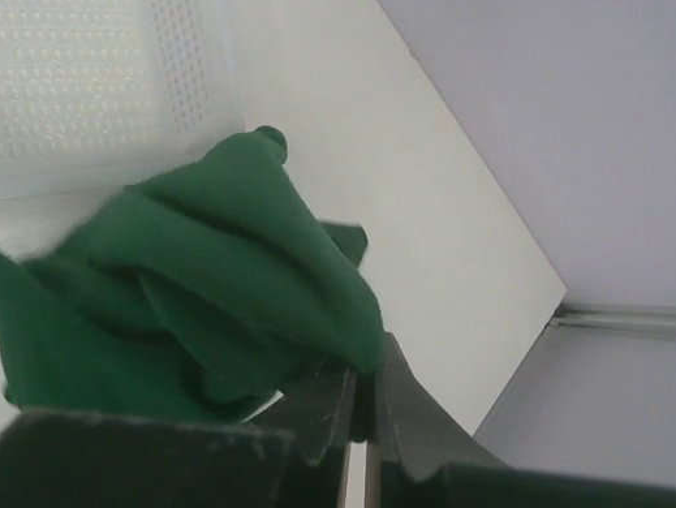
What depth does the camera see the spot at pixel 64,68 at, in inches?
17.2 inches
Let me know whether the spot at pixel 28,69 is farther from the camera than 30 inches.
no
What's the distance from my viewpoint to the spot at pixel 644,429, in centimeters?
49.1 centimeters
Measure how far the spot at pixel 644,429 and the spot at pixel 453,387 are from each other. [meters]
0.205 meters
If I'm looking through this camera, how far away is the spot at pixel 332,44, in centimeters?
56.6 centimeters
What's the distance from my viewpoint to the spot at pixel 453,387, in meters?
0.623 meters
